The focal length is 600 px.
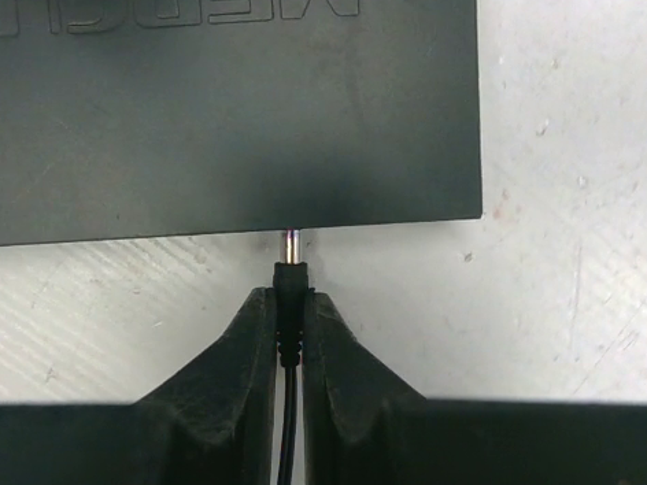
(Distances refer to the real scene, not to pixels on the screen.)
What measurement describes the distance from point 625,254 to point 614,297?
0.012 metres

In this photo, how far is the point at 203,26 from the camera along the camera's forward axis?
12.1 centimetres

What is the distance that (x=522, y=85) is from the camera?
14.9cm

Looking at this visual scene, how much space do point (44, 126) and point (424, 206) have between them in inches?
3.23

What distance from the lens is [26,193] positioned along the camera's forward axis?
12.3 cm

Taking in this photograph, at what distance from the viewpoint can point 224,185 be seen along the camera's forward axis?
12.6cm

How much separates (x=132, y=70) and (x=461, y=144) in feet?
0.232

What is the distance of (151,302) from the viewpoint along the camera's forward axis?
0.153m

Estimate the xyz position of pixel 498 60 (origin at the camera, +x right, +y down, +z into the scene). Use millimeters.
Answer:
(43, -45, 148)

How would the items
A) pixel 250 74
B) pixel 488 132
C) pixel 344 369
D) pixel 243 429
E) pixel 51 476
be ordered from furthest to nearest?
pixel 488 132 > pixel 250 74 > pixel 344 369 > pixel 243 429 > pixel 51 476

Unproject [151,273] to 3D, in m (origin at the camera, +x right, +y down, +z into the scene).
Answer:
(-0.044, 0.008, 0.152)

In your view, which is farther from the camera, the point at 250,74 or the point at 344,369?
the point at 250,74

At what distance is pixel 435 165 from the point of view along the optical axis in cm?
12.8

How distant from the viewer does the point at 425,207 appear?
12.9 cm

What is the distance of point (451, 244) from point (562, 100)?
45mm

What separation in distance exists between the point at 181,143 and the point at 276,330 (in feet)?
0.152

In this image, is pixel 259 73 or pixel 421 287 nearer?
pixel 259 73

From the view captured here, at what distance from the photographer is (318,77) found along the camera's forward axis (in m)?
0.124

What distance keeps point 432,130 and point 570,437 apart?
10.0 cm

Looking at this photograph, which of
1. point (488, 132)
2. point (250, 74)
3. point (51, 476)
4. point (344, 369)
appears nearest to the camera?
point (51, 476)

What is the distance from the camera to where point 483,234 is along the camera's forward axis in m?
0.154

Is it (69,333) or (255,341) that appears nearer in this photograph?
(255,341)

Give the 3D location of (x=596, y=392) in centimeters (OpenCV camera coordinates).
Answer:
(7.3, 4.0, 16.1)
